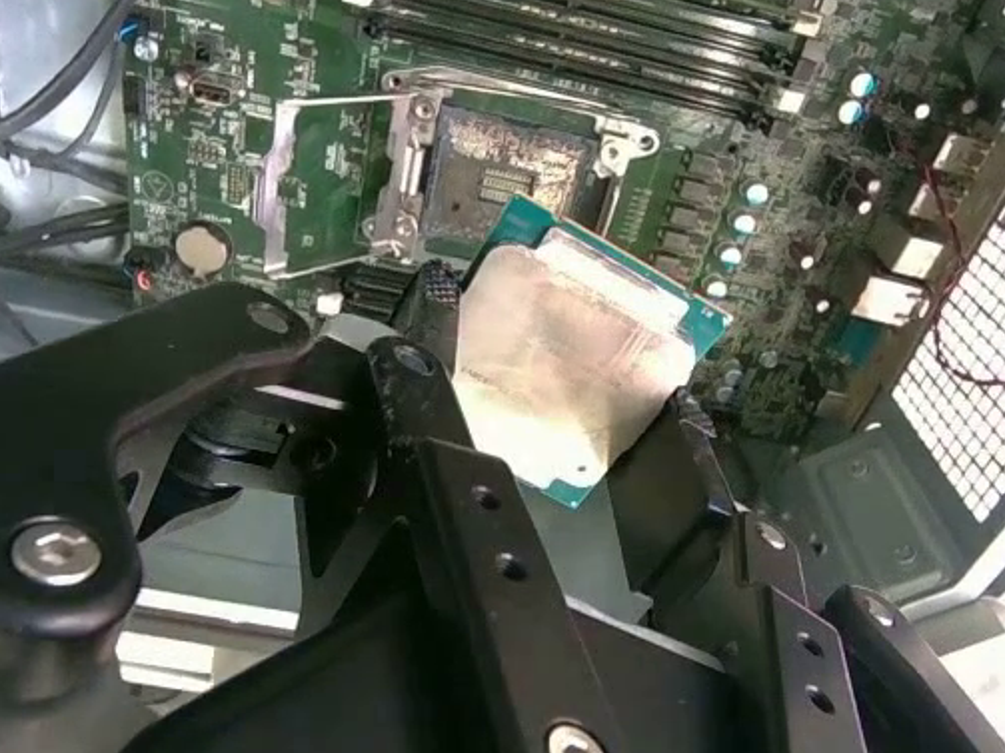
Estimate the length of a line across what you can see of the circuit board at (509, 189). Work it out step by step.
Physical size ≈ 29.5 cm
Endpoints: (132, 189), (910, 189)
Size in pixels = 910 − 132 = 778 px
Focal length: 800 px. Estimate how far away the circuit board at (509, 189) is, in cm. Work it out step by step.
Depth = focal length × physical size ÷ size in pixels = 800 × 29.5 ÷ 778 = 30.3 cm
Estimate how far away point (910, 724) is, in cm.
9.7
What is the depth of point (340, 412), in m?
0.106
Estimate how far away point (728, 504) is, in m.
0.125
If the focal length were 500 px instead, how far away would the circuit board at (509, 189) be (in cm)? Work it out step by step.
Depth = focal length × physical size ÷ size in pixels = 500 × 29.5 ÷ 778 = 19.0 cm
